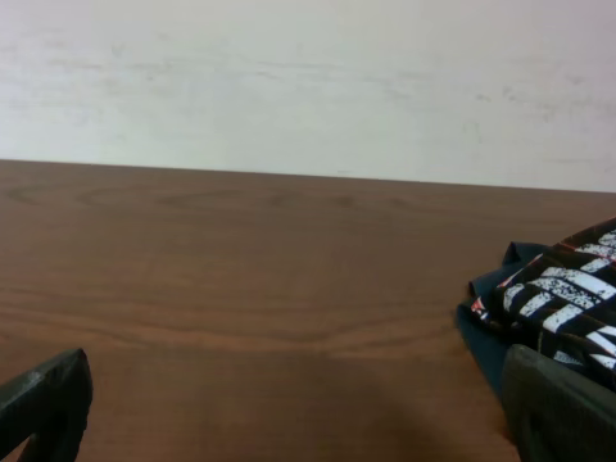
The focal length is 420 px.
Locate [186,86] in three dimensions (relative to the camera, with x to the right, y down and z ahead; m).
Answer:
(-0.166, -0.197, 0.561)

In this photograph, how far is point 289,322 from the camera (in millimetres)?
358

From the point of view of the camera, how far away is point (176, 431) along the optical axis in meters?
0.26

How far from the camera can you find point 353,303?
0.39 m

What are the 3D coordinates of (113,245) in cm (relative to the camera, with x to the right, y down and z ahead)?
(-20.7, 1.6, 43.4)

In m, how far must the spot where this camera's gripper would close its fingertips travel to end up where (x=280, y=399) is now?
0.21

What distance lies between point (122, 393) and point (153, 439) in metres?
0.04

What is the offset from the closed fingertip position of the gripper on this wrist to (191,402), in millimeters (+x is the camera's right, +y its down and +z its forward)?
(-76, 83, 187)

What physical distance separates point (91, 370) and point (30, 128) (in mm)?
451

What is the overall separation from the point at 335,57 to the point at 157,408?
0.46 meters

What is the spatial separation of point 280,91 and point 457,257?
31.6cm

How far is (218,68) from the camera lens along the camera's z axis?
0.55m

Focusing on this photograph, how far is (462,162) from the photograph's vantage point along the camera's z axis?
63.2 centimetres

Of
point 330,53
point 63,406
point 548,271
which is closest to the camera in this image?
point 63,406

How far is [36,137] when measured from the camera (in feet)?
1.93

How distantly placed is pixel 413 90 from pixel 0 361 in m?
0.55

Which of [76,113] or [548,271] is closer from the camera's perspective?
[548,271]

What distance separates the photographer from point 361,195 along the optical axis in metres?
0.59

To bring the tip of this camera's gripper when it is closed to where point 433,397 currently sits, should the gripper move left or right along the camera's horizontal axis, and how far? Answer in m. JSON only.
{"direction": "right", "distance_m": 0.094}

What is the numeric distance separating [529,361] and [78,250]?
0.44 meters

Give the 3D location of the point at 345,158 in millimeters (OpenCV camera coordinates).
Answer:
(56, -108, 622)

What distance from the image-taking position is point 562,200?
0.62 meters

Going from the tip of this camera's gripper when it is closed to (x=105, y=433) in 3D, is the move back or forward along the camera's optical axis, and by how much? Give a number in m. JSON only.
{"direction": "forward", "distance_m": 0.162}

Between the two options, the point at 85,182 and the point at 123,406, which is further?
the point at 85,182

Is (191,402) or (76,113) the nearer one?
(191,402)

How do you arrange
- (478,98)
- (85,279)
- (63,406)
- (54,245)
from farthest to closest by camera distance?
(478,98), (54,245), (85,279), (63,406)

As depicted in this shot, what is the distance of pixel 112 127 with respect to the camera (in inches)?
23.03
